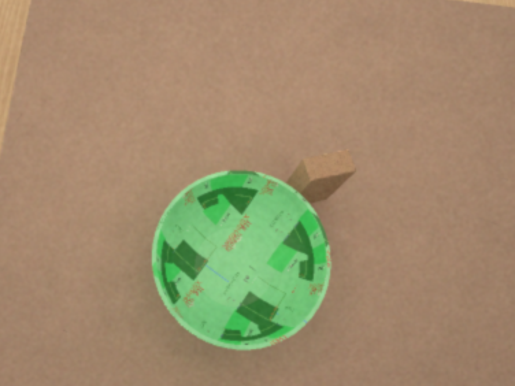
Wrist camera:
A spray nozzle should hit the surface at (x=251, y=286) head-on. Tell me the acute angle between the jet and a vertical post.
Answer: 0°
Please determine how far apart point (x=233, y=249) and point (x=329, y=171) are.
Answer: 11.1 cm
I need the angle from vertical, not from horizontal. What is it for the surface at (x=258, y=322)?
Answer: 46°
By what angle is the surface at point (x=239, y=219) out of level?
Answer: 34°
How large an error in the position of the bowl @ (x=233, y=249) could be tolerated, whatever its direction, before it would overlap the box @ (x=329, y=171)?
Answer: 0.5 cm
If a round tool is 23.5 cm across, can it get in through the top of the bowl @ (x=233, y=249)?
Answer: no
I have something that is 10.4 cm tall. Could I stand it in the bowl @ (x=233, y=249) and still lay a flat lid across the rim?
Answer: no
